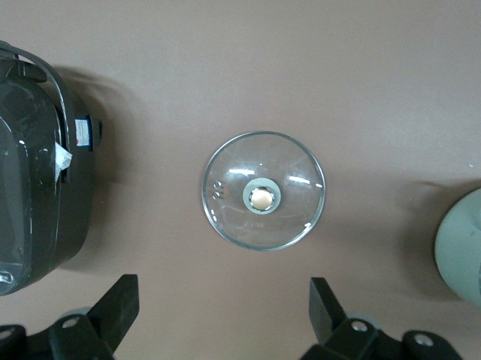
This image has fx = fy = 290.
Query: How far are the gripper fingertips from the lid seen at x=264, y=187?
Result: 37.2 cm
